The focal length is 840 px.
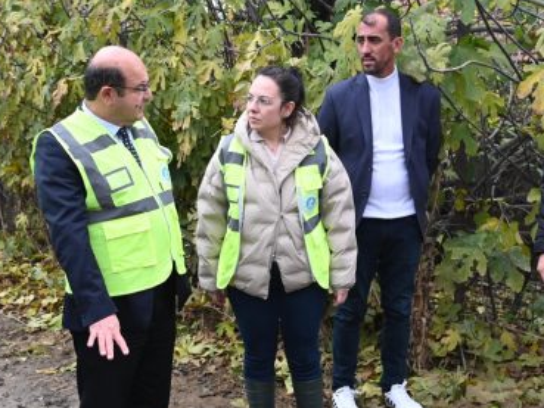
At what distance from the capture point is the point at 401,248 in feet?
14.6

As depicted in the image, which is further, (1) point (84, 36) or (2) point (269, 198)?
(1) point (84, 36)

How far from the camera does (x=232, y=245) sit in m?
3.90

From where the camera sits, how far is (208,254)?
3996 millimetres

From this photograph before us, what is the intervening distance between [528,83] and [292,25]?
184 centimetres

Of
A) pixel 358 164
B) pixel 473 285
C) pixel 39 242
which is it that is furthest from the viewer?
pixel 39 242

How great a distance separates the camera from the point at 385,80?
438 cm

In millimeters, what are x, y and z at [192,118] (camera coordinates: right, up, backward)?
(-513, 548, -5415)

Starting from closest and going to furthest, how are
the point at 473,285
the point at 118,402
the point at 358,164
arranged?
the point at 118,402, the point at 358,164, the point at 473,285

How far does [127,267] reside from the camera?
3.47 meters

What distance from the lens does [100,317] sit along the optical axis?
3289 mm

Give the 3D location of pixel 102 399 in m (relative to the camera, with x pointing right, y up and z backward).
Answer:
(-0.72, -0.83, -3.52)

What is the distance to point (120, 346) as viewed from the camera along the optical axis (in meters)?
3.37

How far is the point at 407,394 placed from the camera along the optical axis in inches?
185

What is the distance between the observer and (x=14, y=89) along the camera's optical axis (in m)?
6.88

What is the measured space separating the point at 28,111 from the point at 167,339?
3753 millimetres

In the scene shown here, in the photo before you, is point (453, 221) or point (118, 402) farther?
point (453, 221)

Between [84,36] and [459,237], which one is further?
[84,36]

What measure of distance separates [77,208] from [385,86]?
1819mm

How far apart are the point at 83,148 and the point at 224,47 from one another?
7.69 ft

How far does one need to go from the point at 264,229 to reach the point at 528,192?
5.80 ft

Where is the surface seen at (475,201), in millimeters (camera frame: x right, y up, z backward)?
(1174, 15, -4940)

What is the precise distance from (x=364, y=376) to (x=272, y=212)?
1.74 m
